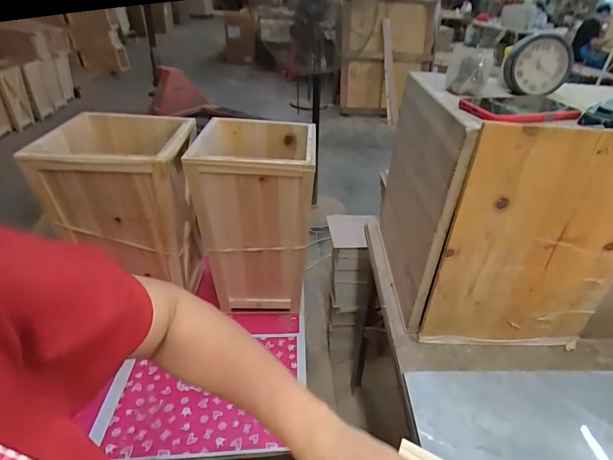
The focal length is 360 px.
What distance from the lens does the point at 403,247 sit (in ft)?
2.361

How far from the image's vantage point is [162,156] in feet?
2.278

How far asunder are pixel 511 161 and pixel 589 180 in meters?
0.114

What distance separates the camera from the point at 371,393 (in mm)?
1224

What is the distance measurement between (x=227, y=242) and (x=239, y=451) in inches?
16.24

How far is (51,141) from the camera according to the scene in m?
0.747

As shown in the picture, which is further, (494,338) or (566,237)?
(494,338)

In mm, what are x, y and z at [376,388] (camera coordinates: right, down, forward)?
(241, 542, 1226)

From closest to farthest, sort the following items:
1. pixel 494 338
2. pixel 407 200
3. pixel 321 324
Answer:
pixel 494 338 → pixel 407 200 → pixel 321 324

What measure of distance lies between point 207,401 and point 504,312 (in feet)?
1.992

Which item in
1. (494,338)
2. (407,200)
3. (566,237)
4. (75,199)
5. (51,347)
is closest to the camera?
(51,347)

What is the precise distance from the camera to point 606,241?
0.479 m

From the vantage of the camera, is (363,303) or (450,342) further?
(363,303)

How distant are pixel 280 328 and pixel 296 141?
49.7 centimetres

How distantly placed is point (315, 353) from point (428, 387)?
1.011 m

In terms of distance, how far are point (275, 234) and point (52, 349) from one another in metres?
0.568

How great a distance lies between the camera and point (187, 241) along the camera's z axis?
2.906ft

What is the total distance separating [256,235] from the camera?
817mm

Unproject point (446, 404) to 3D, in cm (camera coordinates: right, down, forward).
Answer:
(20.2, 25.1, 50.4)

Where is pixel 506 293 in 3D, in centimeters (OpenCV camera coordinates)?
(31.1, 9.8, 53.7)

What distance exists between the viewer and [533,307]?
1.807ft

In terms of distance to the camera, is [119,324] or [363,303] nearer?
[119,324]

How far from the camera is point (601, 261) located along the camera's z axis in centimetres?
49.9
